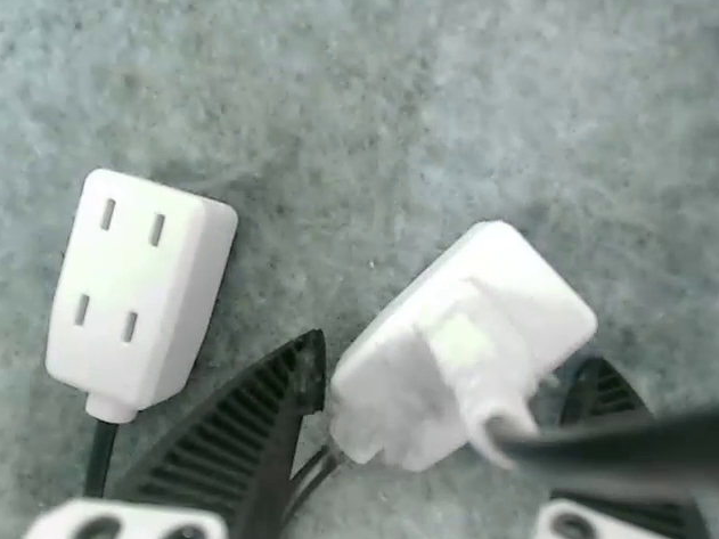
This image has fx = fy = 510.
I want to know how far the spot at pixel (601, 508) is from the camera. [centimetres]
7.6
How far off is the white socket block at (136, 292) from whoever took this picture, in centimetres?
11.1
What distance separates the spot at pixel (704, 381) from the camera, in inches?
4.3
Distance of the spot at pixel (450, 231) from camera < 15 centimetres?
yep
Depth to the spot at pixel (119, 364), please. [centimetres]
11.4
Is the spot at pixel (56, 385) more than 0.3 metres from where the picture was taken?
nope
